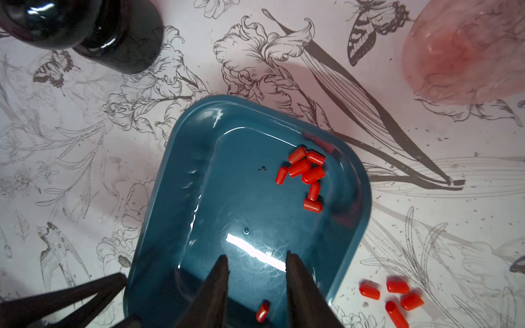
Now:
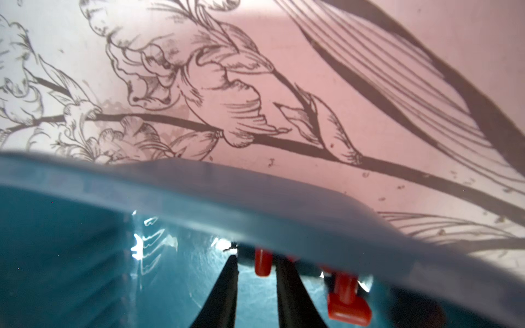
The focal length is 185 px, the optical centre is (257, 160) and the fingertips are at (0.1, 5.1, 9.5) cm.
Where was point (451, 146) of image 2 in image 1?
[372, 130]
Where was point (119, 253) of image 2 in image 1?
[206, 161]
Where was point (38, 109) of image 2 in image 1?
[178, 91]
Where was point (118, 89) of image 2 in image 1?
[223, 87]
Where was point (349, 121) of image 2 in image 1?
[330, 115]
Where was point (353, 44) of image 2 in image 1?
[335, 83]
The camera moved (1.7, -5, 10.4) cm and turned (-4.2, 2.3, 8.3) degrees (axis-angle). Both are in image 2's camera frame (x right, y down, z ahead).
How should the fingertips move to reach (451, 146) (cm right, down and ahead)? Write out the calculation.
Same point in image 1: (372, 130)
Lens distortion: small
With the camera's turn undone = (372, 130) rotated by (4.2, -2.3, -8.3) degrees = (357, 101)
Shift in x = 357 - 451 = -94 px
Pixels from centre = 357 - 257 = 100 px
Depth = (focal length × move right - pixels from centre × move ahead) / shift = (185 × 1.7 - 100 × 10.4) / (-94) = (314.5 - 1040) / (-94) = -725.5 / (-94) = 7.7 cm
Right of the camera = (x - centre x) × depth / focal length = (451 - 257) × 7.7 / 185 = 8.1 cm
Down from the camera = (y - centre y) × depth / focal length = (146 - 160) × 7.7 / 185 = -0.6 cm
Offset = (right, down, depth) - fingertips = (8.1, -0.6, 7.7) - (0.1, 5.1, 9.5) = (8.0, -5.7, -1.8) cm
Between the fingers? no
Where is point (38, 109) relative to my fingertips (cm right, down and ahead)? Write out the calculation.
Same point in image 1: (178, 91)
Lens distortion: small
With the camera's turn undone = (178, 91) rotated by (4.2, -2.3, -8.3) degrees = (156, 87)
Shift in x = 156 - 38 = 118 px
Pixels from centre = 156 - 257 = -101 px
Depth = (focal length × move right - pixels from centre × move ahead) / shift = (185 × 1.7 - (-101) × 10.4) / 118 = (314.5 - (-1050.4)) / 118 = 1364.9 / 118 = 11.6 cm
Right of the camera ≈ -13.8 cm
Down from the camera ≈ -2.9 cm
Offset = (right, down, depth) - fingertips = (-13.8, -2.9, 11.6) - (0.1, 5.1, 9.5) = (-13.9, -8.0, 2.1) cm
Between the fingers? no
